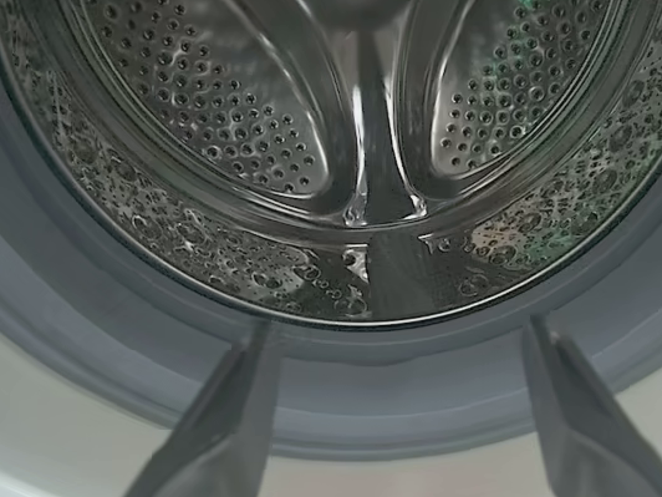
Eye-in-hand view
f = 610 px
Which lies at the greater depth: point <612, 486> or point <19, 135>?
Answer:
point <19, 135>
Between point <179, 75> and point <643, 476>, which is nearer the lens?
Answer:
point <643, 476>
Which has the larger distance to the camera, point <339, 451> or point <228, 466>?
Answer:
point <339, 451>
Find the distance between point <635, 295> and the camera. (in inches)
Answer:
approx. 9.6 inches
